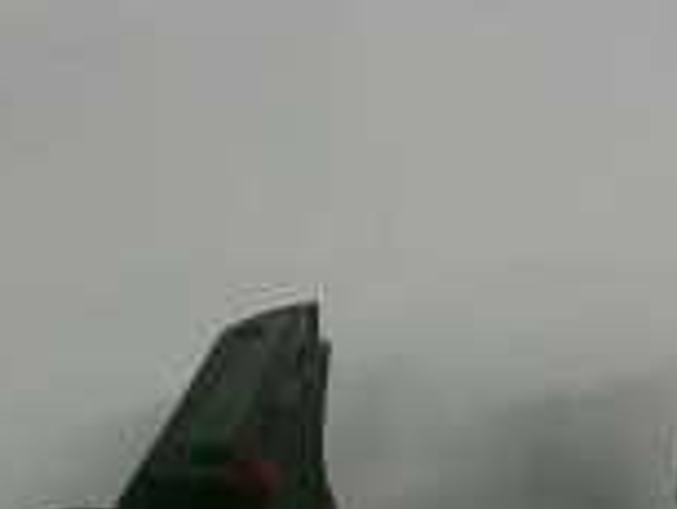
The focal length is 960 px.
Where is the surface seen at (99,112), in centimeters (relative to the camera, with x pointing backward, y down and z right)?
(-16.3, -2.3, -3.8)

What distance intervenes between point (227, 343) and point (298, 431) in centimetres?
1.3

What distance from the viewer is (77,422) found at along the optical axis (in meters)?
0.13

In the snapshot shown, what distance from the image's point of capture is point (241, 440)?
74mm

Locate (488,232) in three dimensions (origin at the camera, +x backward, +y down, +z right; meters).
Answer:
(-0.143, -0.003, 0.023)

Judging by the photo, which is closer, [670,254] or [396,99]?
[670,254]

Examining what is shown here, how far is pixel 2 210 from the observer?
0.15 metres

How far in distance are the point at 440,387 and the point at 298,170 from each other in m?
0.04

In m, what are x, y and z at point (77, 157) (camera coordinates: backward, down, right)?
(-0.157, -0.015, -0.040)

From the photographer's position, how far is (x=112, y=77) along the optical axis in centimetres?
16.8

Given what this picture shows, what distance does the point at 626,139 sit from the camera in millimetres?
153

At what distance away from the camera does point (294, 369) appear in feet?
0.29

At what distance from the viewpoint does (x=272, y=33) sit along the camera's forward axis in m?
0.17

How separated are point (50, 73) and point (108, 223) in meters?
0.04

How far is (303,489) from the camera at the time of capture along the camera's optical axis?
0.288 ft

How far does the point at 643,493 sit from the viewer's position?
116 millimetres

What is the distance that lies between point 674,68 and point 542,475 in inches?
3.16

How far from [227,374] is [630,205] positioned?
8.1cm
